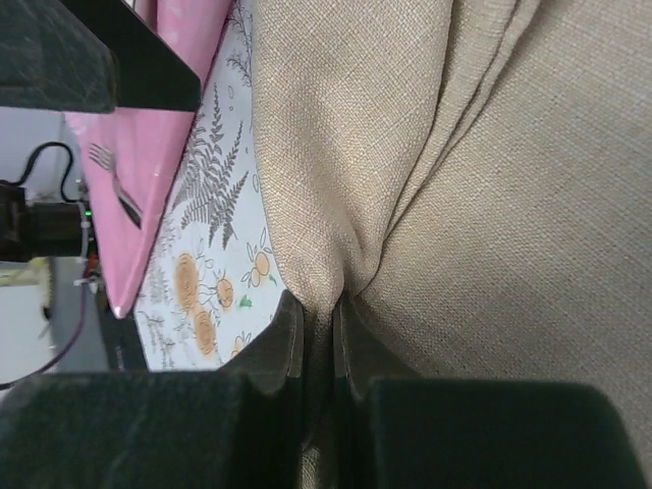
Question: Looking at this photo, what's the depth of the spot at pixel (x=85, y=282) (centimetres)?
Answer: 52.3

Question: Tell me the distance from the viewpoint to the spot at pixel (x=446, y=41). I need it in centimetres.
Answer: 10.8

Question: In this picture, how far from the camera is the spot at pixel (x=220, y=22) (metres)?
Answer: 0.221

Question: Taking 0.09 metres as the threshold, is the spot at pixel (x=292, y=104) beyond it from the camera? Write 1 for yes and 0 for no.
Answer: 1

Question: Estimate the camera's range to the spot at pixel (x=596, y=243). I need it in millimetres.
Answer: 92

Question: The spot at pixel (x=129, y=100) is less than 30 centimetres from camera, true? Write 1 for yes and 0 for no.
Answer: 1

